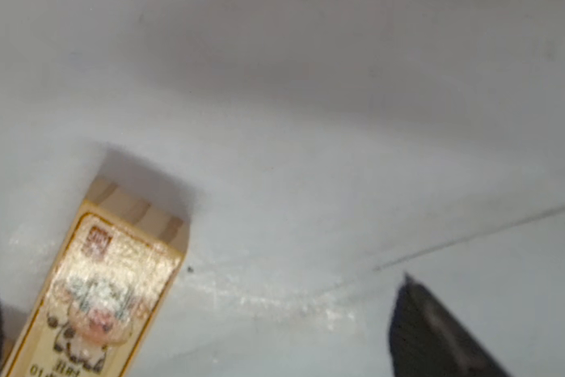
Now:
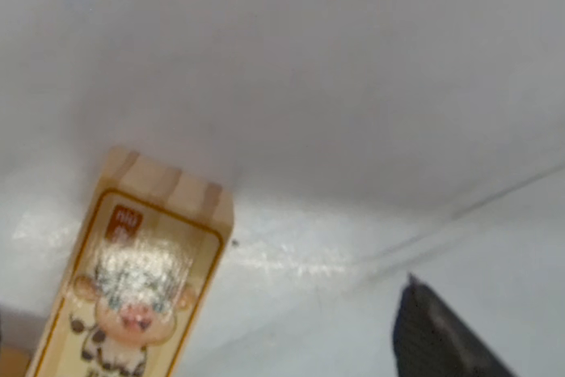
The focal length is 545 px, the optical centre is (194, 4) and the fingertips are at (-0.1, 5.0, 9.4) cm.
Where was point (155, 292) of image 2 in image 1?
[117, 301]
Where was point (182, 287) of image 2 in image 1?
[139, 299]
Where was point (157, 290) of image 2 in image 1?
[119, 300]
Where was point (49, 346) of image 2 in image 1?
[28, 336]
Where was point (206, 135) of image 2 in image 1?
[173, 175]
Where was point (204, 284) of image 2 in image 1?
[158, 299]
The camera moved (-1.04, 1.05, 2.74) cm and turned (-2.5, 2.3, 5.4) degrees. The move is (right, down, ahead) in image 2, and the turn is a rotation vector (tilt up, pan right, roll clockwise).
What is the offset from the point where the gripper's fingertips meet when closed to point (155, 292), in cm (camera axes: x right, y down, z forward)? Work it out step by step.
Same point in image 1: (117, 301)
Lens distortion: small
With the camera's turn undone = (117, 301) rotated by (2.5, -2.3, -5.4) degrees = (123, 279)
Disparity in x = 123 - 155 = -32 px
Pixels from centre = 123 - 194 = -71 px
Depth = (focal length * move right - pixels from centre * move ahead) / disparity = (545 * (-1.04) - (-71) * 2.74) / (-32) = (-566.8 - (-194.54)) / (-32) = -372.26 / (-32) = 11.6 cm
Right of the camera ≈ -0.8 cm
Down from the camera ≈ 5.7 cm
From the fingertips = (right, down, depth) - fingertips = (-0.8, 5.7, 11.6) - (-0.1, 5.0, 9.4) = (-0.7, 0.7, 2.2) cm
Between the fingers? no
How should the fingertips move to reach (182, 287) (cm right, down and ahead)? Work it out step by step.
Same point in image 1: (139, 299)
Lens distortion: small, but non-square pixels can throw off triangulation
Depth ≈ 11.2 cm
Right of the camera ≈ -0.2 cm
Down from the camera ≈ 5.4 cm
From the fingertips = (right, down, depth) - fingertips = (-0.2, 5.4, 11.2) - (-0.1, 5.0, 9.4) = (-0.1, 0.4, 1.8) cm
Between the fingers? maybe
